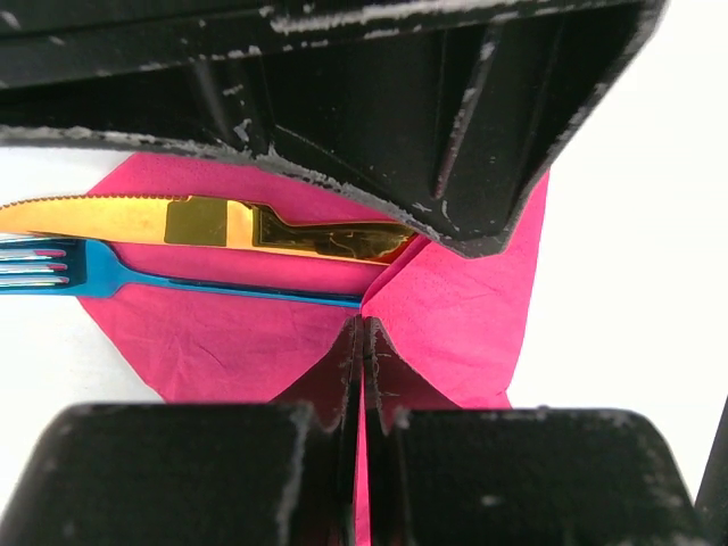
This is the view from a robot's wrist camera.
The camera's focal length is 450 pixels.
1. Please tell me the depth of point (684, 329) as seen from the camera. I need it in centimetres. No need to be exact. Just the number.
18
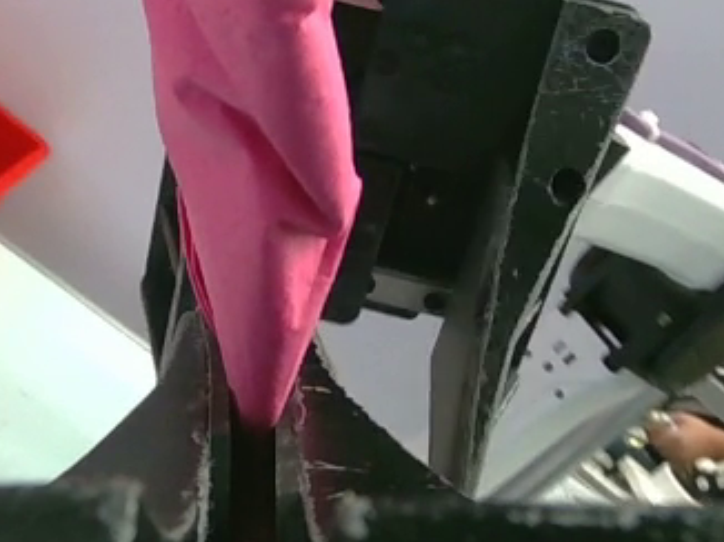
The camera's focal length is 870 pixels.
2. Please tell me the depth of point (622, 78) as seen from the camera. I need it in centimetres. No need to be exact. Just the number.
20
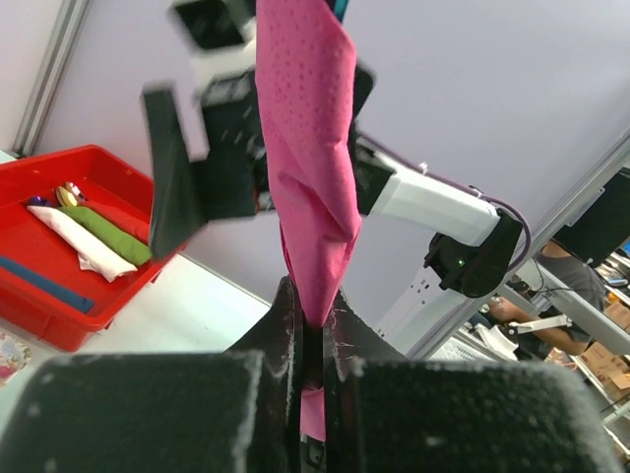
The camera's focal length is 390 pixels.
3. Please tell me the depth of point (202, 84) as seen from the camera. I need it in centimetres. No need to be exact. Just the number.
27
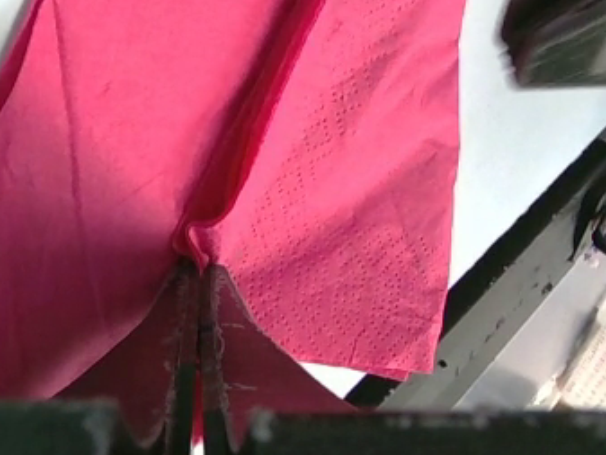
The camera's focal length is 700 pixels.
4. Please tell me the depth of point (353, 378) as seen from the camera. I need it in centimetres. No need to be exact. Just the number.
29
